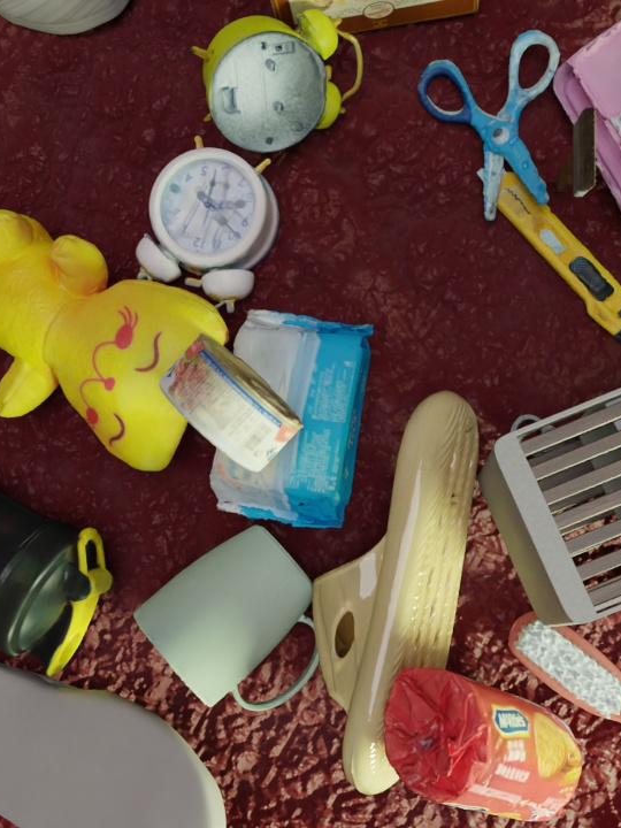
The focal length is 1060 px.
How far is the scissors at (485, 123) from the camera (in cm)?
73.6
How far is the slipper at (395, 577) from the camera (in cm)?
69.7
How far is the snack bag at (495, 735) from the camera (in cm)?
64.9
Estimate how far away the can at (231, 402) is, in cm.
65.3
